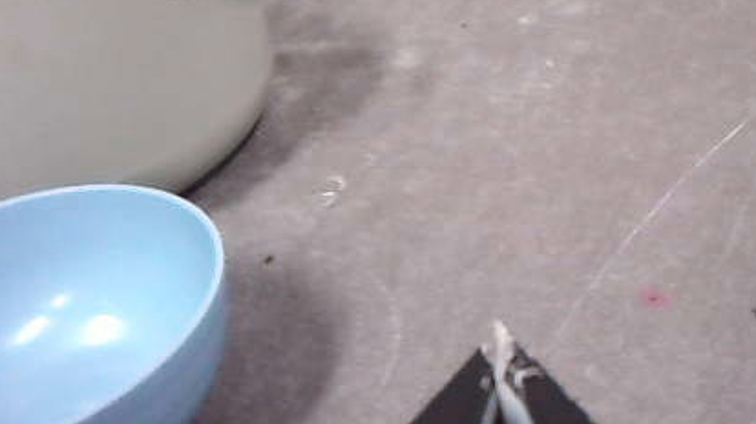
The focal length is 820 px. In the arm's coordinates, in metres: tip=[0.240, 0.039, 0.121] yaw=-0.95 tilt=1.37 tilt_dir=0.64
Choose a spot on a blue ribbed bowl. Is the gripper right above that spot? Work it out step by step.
Blue ribbed bowl: pixel (48, 348)
Going straight down, the gripper lands: below the image
Gap right in the image: about -0.164 m
Gap up in the image: about 0.118 m
Image right, in the arm's axes = (cos(yaw), sin(yaw)) = (cos(-0.95), sin(-0.95)) = (0.582, -0.813)
Image up, in the arm's axes = (-sin(yaw), cos(yaw)) = (0.813, 0.582)
Move = gap right * image right + gap up * image up = -0.164 * (0.582, -0.813) + 0.118 * (0.813, 0.582) = (0.000, 0.202) m
Target = tip + move = (0.240, 0.039) + (0.000, 0.202) = (0.240, 0.241) m
Distance to move = sqrt(0.000^2 + 0.202^2) = 0.202 m
Lined up (within 0.02 m)? 0.202 >= 0.02, so no
